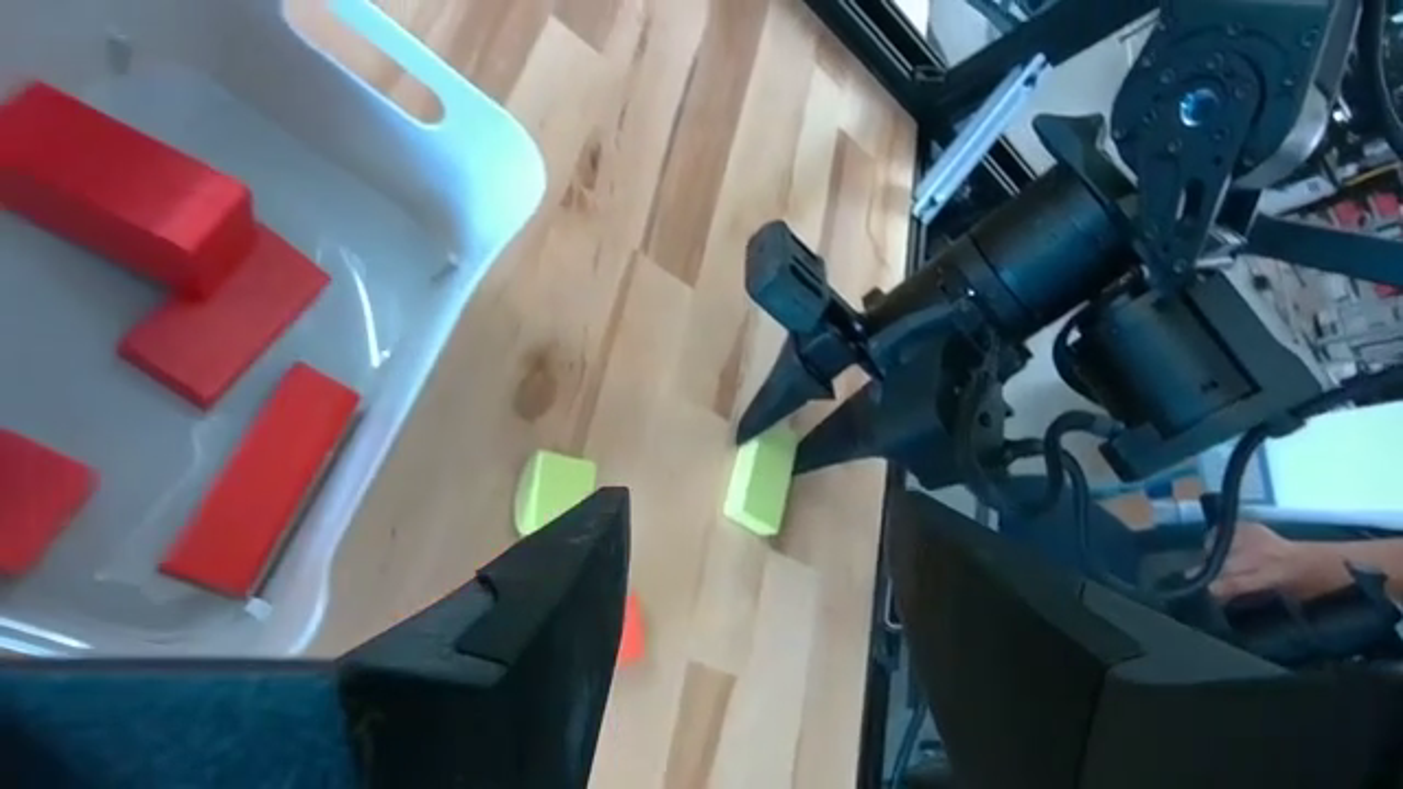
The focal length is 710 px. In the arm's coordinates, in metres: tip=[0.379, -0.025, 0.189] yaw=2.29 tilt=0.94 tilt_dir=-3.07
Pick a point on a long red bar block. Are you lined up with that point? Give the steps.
Long red bar block: pixel (99, 183)
Going straight down, the gripper lands at: (379, 606)
Error right in the image ≈ -0.107 m
Error up in the image ≈ 0.111 m
Image right, in the arm's axes = (cos(yaw), sin(yaw)) = (cos(2.29), sin(2.29)) = (-0.659, 0.752)
Image up, in the arm's axes = (-sin(yaw), cos(yaw)) = (-0.752, -0.659)
Move = error right · image right + error up · image up = -0.107 · (-0.659, 0.752) + 0.111 · (-0.752, -0.659) = (-0.013, -0.154) m
Target = tip + move = (0.379, -0.025) + (-0.013, -0.154) = (0.366, -0.179) m
Distance to move = √((-0.013)² + (-0.154)²) = 0.155 m
Lined up (within 0.02 m)? 0.155 ≥ 0.02, so no
